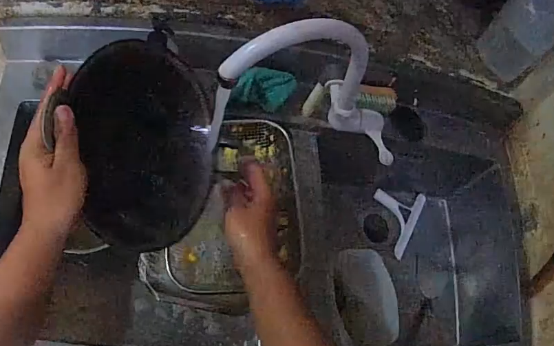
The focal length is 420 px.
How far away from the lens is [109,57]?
0.57 metres

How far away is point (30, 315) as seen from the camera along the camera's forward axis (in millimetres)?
320

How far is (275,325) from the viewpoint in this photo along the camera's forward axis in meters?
0.46

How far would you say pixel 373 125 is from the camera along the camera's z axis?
0.66 m

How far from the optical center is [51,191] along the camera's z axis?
33.4cm

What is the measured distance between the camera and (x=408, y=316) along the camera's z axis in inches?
38.31
